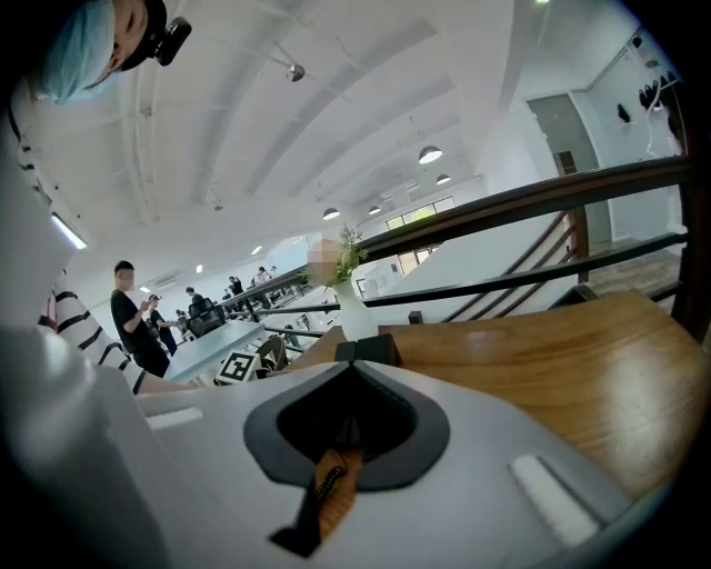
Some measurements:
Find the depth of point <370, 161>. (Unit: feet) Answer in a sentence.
Point <370, 161> has a depth from the camera of 16.2 ft.
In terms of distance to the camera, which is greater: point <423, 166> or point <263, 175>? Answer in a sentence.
Between point <423, 166> and point <263, 175>, the greater distance from the camera belongs to point <423, 166>.
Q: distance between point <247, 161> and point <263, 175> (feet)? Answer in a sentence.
Point <263, 175> lies at a distance from point <247, 161> of about 2.5 ft.
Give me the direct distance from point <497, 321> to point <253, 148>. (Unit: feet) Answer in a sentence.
Point <253, 148> lies at a distance from point <497, 321> of about 17.3 ft.
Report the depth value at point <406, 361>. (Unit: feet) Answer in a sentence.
Point <406, 361> lies at roughly 1.5 ft from the camera.
